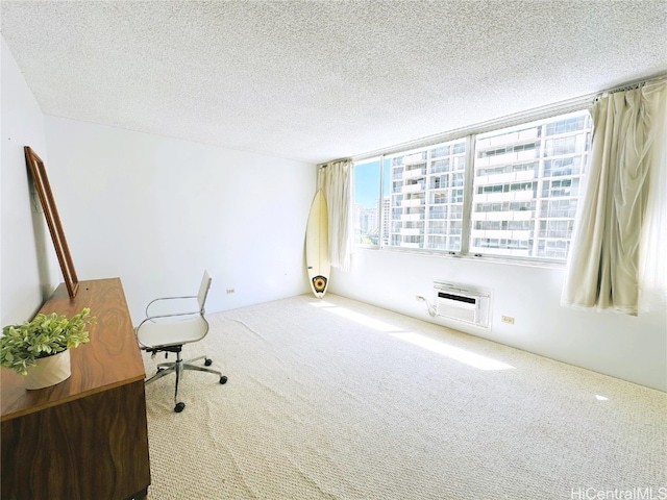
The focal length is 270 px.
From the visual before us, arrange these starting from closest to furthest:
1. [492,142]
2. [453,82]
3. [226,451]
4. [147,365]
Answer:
[226,451]
[453,82]
[147,365]
[492,142]

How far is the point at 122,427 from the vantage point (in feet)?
3.51

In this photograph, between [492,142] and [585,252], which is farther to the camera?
[492,142]

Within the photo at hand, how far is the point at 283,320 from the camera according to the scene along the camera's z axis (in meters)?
3.71

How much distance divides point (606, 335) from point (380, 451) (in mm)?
2259

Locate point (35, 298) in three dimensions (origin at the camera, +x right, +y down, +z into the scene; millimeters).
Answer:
(-2028, 330, 1866)

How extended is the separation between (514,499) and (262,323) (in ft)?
9.54

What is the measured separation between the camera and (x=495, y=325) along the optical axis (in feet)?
10.0

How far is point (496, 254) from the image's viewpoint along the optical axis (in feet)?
10.1

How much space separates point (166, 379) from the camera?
2361 mm

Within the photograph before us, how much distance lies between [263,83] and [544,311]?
328 cm

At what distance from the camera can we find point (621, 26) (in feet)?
4.77

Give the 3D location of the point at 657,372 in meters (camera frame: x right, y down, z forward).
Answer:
(2.57, 0.97, 2.17)

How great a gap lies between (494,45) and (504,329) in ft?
8.71

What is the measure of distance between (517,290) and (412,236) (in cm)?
145

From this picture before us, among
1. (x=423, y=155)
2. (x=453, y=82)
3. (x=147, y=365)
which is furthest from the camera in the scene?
(x=423, y=155)

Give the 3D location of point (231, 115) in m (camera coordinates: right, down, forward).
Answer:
(-1.00, -1.33, 2.71)

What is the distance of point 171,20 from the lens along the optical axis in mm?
1441

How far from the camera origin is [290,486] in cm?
139

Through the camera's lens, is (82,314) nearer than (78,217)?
Yes

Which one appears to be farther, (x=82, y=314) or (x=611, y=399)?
(x=611, y=399)

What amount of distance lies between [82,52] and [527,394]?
3.94 meters

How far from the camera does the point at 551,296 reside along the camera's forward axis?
2643 millimetres
